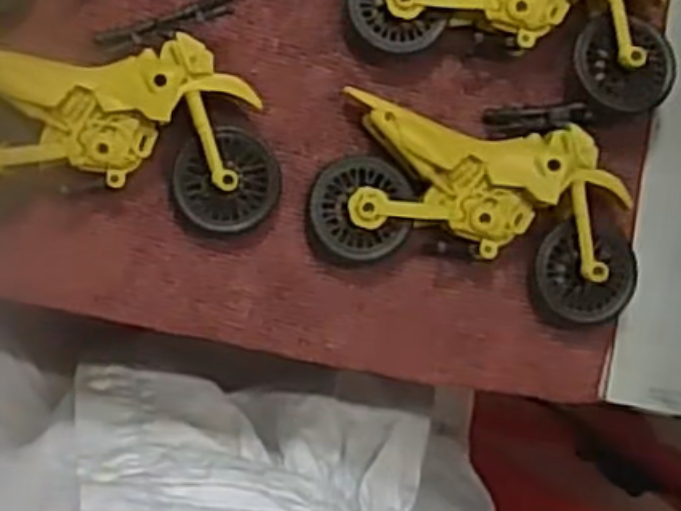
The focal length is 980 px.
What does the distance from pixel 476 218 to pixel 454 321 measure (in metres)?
0.040

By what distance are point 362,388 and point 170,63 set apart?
197 mm

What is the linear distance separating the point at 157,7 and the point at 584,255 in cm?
17.4

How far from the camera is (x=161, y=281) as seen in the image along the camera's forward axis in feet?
1.115

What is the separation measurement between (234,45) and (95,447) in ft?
0.537

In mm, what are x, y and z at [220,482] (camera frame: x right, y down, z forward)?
(-45, 82, 359)

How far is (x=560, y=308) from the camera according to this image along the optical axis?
14.41 inches

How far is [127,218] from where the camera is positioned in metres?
0.335

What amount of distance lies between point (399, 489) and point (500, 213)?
14.0 cm

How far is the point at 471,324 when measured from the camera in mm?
367

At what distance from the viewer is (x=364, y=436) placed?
433 millimetres

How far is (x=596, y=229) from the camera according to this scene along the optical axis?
0.363 m

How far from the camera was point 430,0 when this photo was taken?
1.134 feet

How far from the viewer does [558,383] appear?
1.228 feet

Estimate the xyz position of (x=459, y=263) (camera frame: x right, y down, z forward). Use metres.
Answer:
(0.041, 0.002, 0.367)

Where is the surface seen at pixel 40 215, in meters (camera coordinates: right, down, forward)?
(-0.104, -0.014, 0.329)

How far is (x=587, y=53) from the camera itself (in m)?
0.366
